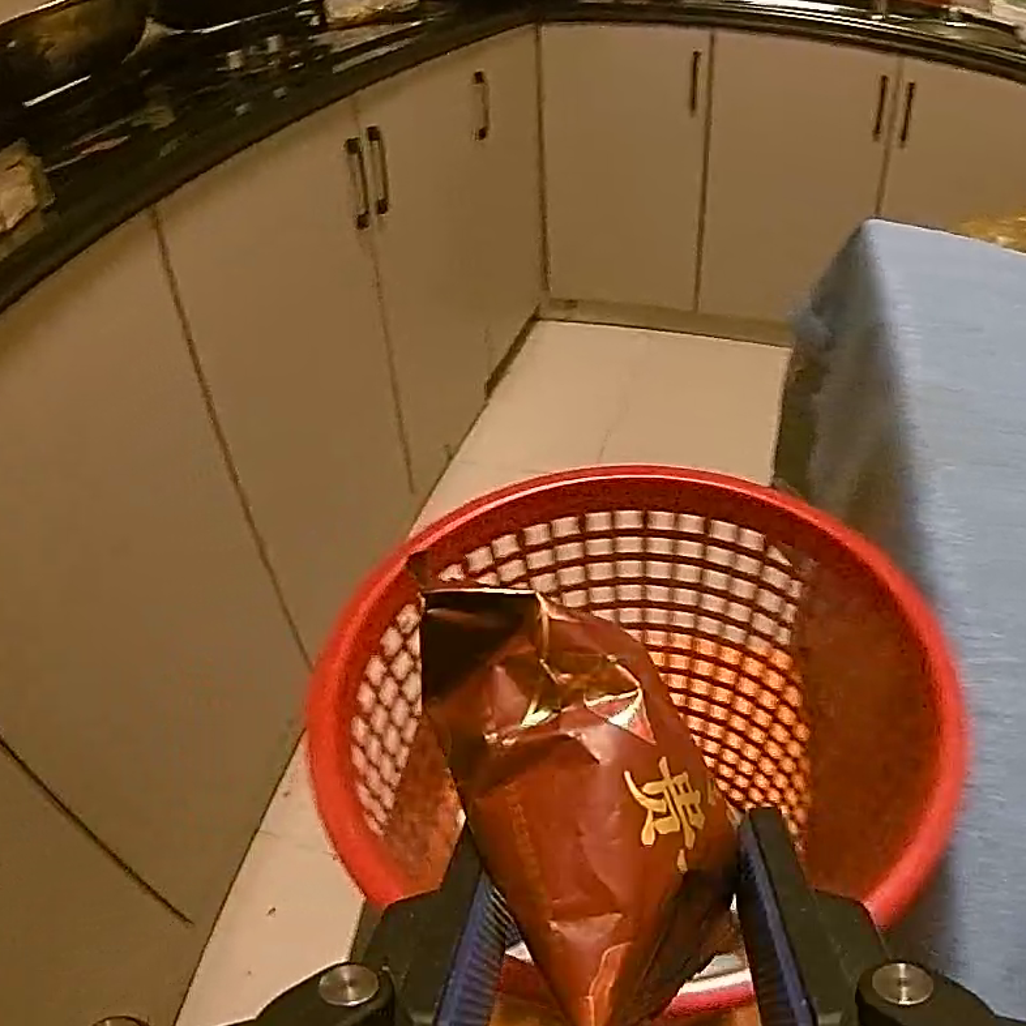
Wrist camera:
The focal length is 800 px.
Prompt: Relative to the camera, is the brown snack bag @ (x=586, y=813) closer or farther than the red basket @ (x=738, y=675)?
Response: Closer

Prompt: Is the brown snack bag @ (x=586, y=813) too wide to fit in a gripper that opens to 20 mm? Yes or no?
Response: Yes

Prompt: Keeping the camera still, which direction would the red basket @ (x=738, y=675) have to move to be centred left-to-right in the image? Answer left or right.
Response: Left

